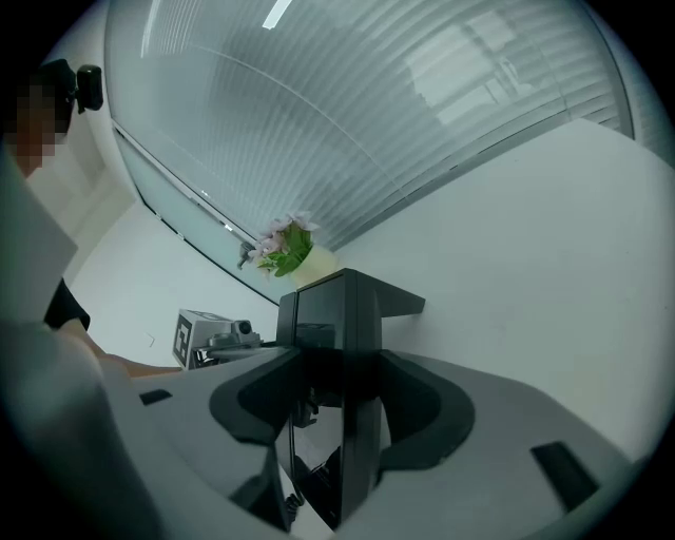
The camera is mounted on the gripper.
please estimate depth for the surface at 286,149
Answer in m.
Roughly 0.313 m from the viewpoint.
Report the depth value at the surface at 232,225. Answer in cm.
The surface at 232,225 sits about 60.3 cm away.
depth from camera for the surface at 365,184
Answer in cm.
The camera is 33.5 cm from the surface at 365,184.
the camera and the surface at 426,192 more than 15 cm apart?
Yes
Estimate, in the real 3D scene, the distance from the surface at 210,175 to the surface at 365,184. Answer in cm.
roughly 55.0 cm
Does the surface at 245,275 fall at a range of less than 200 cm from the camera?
Yes
